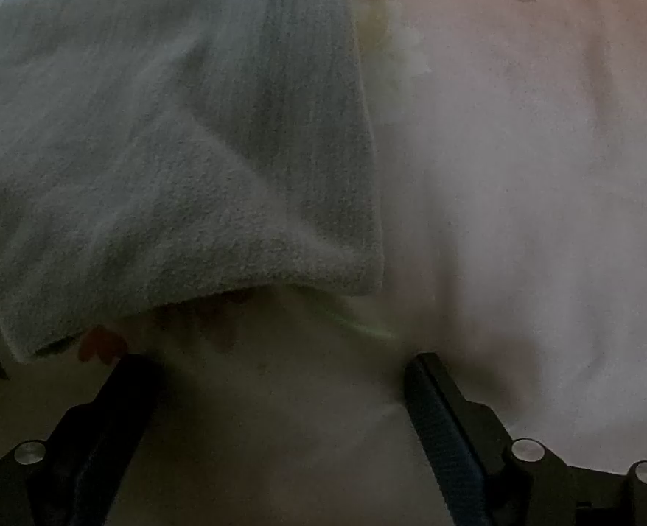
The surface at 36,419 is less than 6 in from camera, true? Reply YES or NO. YES
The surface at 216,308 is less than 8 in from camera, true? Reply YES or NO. YES
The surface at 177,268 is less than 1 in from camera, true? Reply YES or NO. NO
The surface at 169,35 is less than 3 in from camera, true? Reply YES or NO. NO
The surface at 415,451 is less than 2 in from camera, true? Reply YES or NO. NO
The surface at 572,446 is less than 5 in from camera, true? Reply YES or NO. YES
